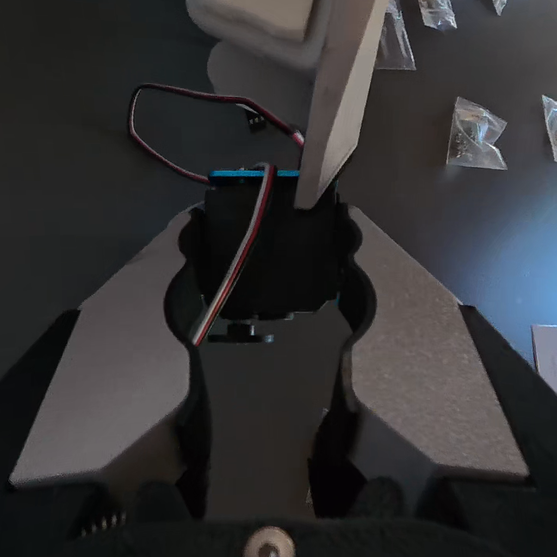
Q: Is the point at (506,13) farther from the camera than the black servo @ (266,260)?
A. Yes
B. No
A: A
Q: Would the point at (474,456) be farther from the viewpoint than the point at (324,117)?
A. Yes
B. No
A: B
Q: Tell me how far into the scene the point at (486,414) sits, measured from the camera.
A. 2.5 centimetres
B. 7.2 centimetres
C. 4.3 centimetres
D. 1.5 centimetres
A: B
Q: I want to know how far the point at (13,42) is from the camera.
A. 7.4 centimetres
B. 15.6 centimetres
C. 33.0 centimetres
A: B
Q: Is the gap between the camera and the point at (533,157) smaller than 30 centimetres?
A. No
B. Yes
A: A
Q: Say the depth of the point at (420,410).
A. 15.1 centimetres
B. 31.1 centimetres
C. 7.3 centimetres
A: C
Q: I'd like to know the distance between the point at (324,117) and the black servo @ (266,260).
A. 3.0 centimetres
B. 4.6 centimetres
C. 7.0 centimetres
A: B
